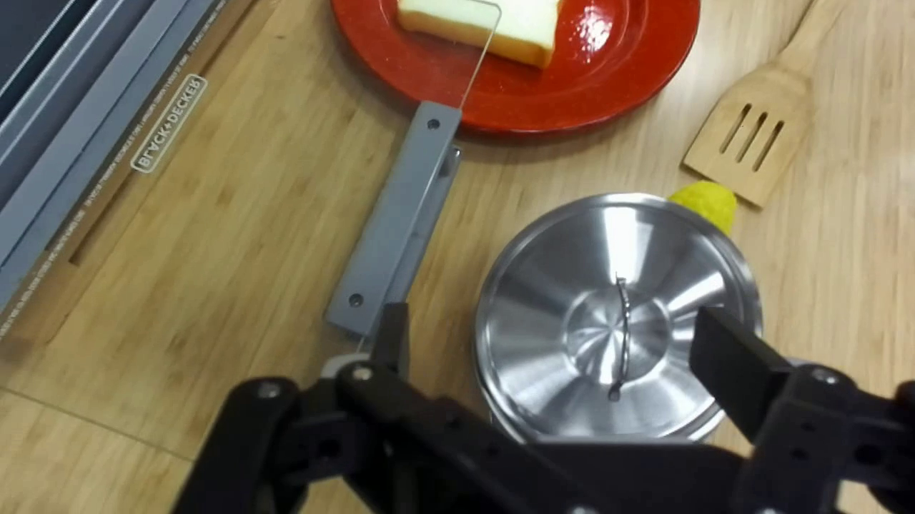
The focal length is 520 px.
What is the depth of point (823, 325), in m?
0.31
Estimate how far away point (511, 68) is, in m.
0.36
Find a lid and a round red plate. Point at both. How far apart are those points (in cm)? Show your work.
Lid: pixel (605, 275), depth ≈ 22.2 cm
Round red plate: pixel (624, 38), depth ≈ 36.9 cm
Difference across the image ≈ 17.2 cm
Depth difference = 36.9 - 22.2 = 14.7 cm
Total distance = √(difference across the image² + depth difference²) = √(17.2² + 14.7²) = 22.6 cm
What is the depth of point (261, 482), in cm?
8.4
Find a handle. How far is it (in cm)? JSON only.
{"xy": [798, 54], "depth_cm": 37.4}
